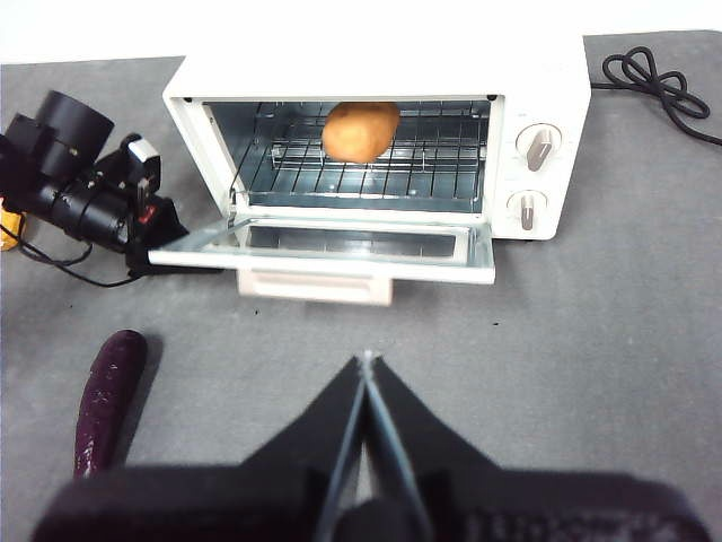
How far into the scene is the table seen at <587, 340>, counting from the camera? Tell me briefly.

Relative to the camera, the table seen at <587, 340> sits at a depth of 19.2 inches.

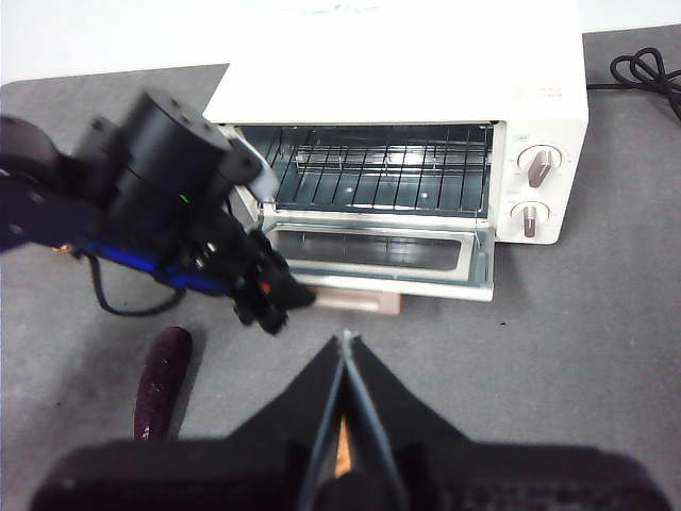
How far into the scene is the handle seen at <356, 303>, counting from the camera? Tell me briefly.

Relative to the camera, the handle seen at <356, 303> sits at a depth of 20.8 inches.

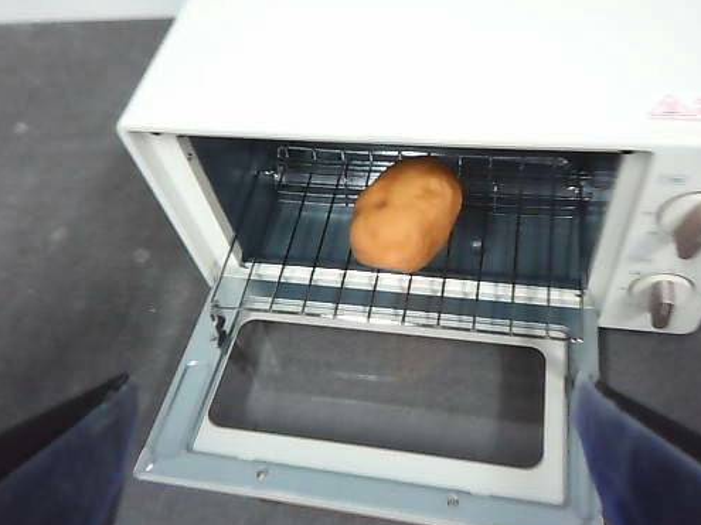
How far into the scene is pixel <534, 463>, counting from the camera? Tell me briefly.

Relative to the camera, pixel <534, 463> sits at a depth of 17.0 inches.

